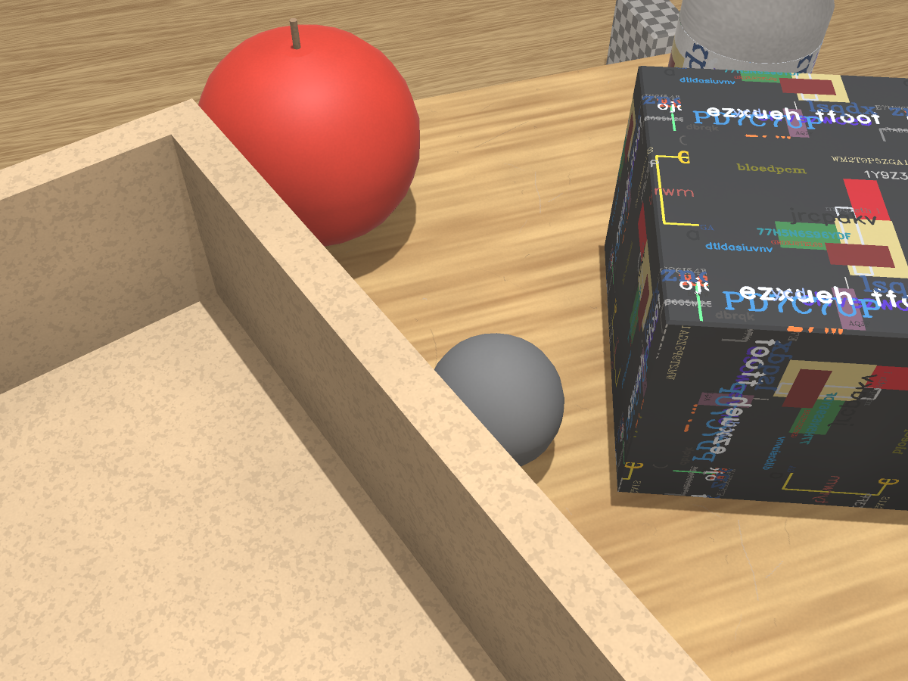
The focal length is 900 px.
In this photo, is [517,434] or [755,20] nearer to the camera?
[517,434]

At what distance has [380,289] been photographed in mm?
338

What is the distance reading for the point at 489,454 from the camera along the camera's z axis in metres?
0.203

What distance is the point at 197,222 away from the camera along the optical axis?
0.303 metres

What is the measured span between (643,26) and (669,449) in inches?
56.18

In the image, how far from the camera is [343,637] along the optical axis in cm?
24.9

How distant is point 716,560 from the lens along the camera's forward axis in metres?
0.268

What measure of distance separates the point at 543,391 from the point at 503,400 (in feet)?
0.043

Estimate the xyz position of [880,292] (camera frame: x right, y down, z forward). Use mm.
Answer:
(108, -12, 226)

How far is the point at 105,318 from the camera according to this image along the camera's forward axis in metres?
0.308

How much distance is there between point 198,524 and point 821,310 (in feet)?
0.610

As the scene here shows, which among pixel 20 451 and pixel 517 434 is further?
pixel 20 451

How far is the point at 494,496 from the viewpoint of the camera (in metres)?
0.196

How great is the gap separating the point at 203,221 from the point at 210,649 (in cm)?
13.4

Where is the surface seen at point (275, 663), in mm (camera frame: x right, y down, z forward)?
(-49, 88, 244)

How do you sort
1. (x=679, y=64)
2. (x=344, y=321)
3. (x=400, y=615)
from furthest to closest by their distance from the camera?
(x=679, y=64) → (x=400, y=615) → (x=344, y=321)

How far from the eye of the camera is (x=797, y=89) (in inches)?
11.09
